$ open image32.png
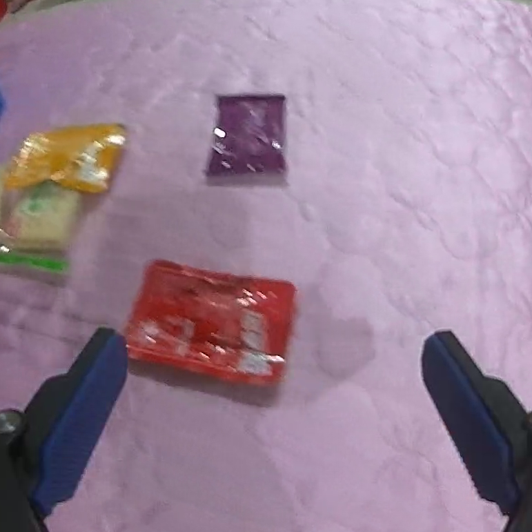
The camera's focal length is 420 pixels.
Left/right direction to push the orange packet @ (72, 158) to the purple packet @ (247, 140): right.
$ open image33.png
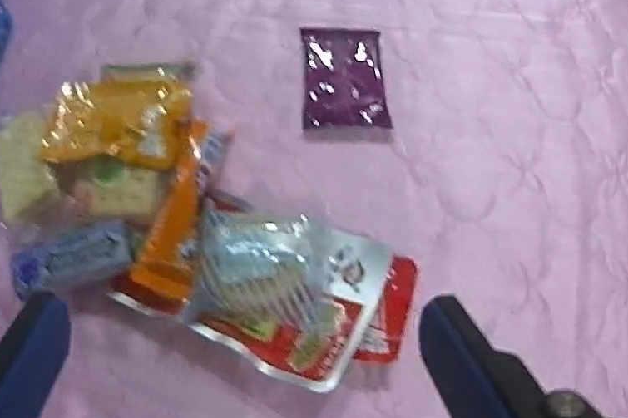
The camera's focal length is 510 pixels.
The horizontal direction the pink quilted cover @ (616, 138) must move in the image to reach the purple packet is left.
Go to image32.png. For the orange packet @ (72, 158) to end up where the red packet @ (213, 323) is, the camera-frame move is 0.116 meters right, 0.101 meters down and 0.064 meters back.
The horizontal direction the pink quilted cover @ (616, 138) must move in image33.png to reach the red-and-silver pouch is left.
